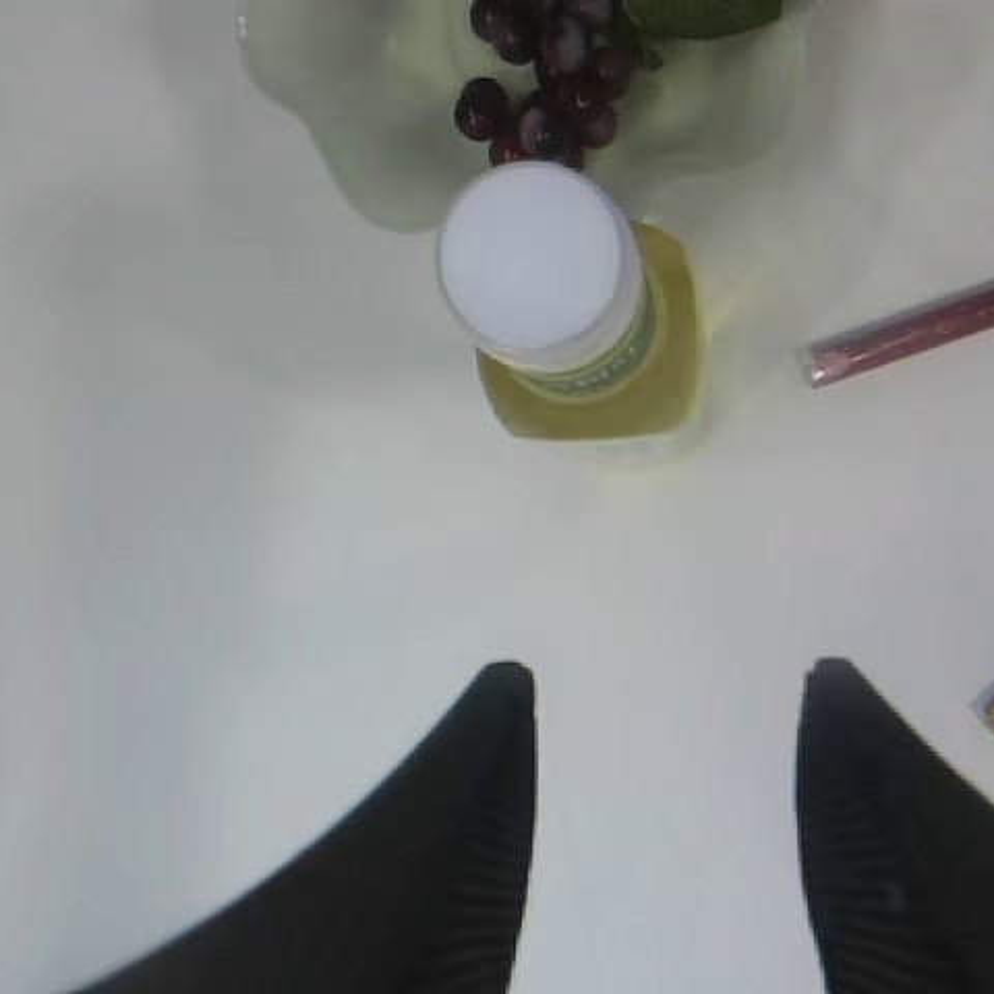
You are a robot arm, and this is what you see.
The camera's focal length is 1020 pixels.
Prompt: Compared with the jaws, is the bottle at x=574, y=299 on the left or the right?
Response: Left.

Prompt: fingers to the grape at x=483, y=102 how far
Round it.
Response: Approximately 12 in.

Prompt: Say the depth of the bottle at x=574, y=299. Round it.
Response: Approximately 8 in.

